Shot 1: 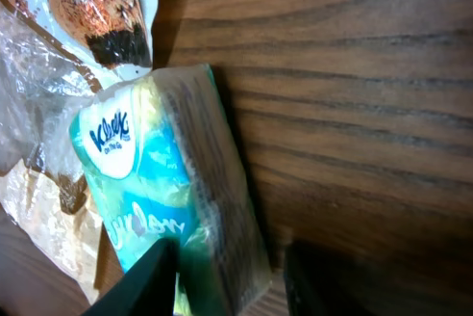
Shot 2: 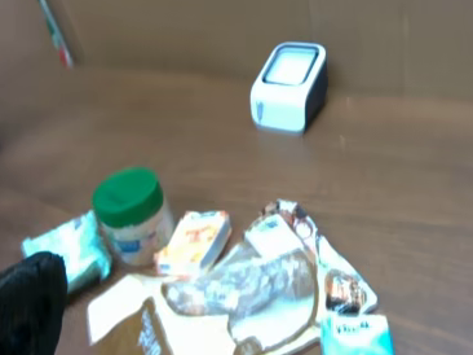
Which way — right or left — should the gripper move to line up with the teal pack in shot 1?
left
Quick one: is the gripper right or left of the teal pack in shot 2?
left
